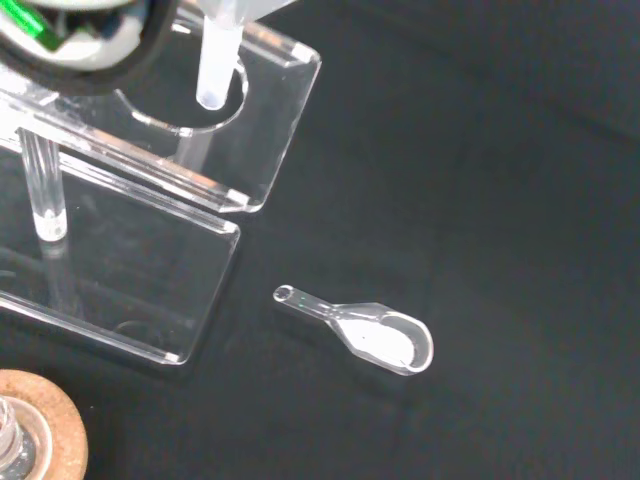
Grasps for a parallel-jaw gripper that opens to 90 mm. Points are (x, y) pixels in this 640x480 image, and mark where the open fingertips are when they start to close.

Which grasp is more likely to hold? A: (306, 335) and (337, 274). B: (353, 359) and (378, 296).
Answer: B

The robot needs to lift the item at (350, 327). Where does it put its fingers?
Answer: [[386, 281], [398, 413]]

